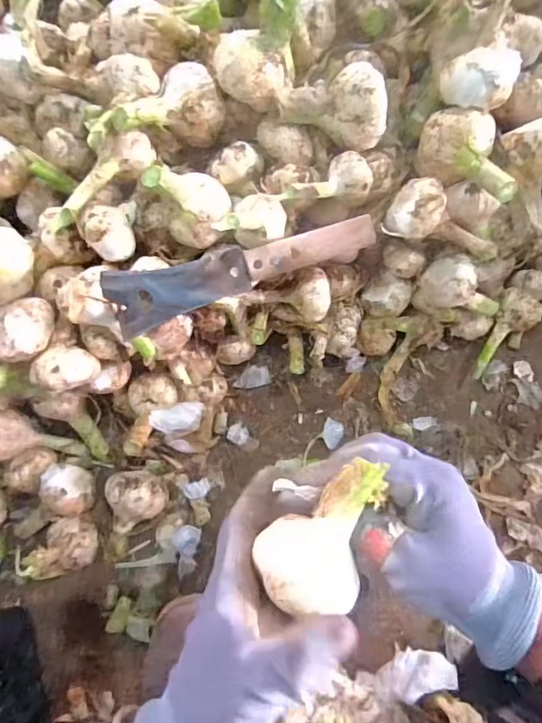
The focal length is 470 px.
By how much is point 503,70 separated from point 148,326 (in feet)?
1.160

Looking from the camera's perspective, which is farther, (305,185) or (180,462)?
(180,462)

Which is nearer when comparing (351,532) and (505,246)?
(351,532)

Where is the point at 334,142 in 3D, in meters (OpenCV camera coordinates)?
(0.058, -0.199, 0.424)

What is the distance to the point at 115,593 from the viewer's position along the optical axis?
50.1 centimetres

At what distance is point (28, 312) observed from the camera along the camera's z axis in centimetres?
40.8

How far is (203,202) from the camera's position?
0.390m

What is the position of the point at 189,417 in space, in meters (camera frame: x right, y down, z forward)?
(-0.080, 0.055, 0.459)

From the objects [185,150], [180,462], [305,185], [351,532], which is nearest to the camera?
[351,532]

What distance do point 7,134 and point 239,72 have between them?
0.240 meters

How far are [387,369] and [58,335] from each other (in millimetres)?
342

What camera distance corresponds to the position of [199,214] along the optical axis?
0.388 m

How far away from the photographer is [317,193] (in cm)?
39.9

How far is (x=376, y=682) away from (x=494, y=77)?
21.56 inches

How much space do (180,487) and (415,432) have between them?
10.45 inches

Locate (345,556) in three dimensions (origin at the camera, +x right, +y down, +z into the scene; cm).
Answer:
(3.9, 10.3, 24.7)

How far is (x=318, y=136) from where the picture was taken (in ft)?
1.392

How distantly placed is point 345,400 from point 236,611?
32.0cm

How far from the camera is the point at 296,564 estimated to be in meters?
0.238

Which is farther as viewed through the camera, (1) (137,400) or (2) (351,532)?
(1) (137,400)

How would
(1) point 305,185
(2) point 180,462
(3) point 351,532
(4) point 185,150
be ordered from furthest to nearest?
1. (2) point 180,462
2. (4) point 185,150
3. (1) point 305,185
4. (3) point 351,532

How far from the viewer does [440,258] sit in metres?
0.455

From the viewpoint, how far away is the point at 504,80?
37.4cm
